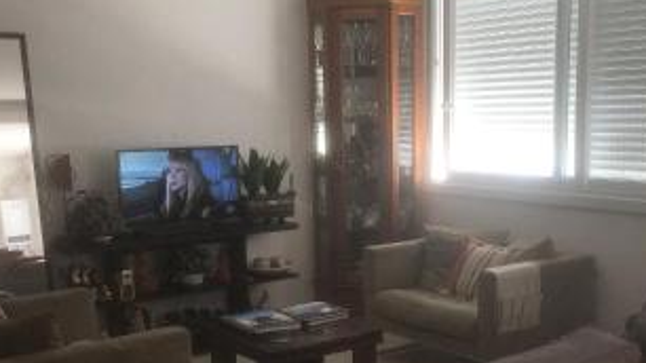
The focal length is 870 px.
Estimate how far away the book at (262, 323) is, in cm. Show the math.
Opposite edges: (226, 322), (299, 322)
Real size ≈ 30.4 cm
Apparent size = 299 - 226 = 73 px
Depth = focal length * real size / apparent size = 870 * 30.4 / 73 = 362.3 cm
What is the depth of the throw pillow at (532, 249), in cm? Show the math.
Opposite edges: (508, 261), (555, 245)
Real size ≈ 26.0 cm
Apparent size = sqrt((555 - 508)^2 + (261 - 245)^2) = 50 px
Depth = focal length * real size / apparent size = 870 * 26.0 / 50 = 452.4 cm
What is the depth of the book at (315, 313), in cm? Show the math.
Opposite edges: (281, 310), (348, 316)
Real size ≈ 29.2 cm
Apparent size = sqrt((348 - 281)^2 + (316 - 310)^2) = 67 px
Depth = focal length * real size / apparent size = 870 * 29.2 / 67 = 379.2 cm
